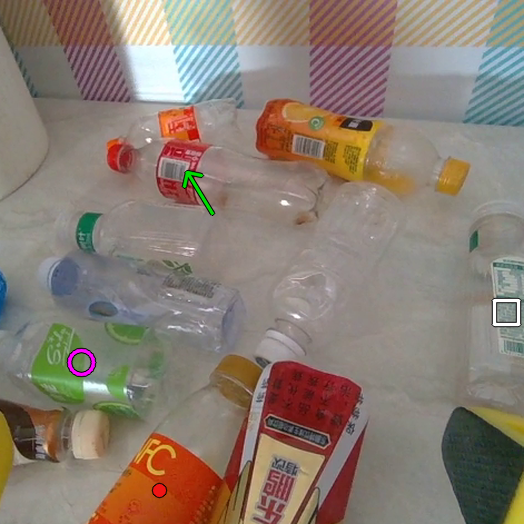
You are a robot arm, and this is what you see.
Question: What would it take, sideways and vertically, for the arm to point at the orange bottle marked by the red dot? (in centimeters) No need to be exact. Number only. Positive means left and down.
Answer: (+3, +14)

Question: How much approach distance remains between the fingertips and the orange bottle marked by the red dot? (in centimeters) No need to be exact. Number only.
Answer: 9

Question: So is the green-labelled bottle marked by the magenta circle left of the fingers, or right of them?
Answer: left

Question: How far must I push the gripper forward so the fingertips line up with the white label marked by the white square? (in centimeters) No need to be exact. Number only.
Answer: 16

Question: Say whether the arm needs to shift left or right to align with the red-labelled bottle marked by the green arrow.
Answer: left

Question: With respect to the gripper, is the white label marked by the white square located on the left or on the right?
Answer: right

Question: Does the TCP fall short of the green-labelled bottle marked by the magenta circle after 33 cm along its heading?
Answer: no

